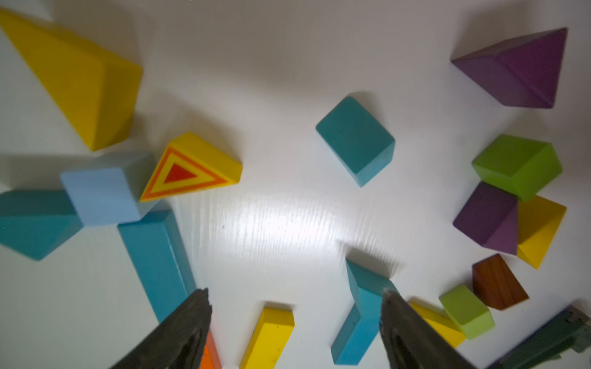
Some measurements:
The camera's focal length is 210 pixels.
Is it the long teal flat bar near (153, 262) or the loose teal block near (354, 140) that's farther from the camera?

The long teal flat bar

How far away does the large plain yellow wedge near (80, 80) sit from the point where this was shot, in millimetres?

Around 89 mm

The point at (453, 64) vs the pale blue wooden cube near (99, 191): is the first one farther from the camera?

Yes

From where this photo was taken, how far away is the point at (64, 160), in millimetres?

Around 126 mm

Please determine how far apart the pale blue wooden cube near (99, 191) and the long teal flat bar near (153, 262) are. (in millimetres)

Around 61 mm

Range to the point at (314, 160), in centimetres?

Around 14.8 cm

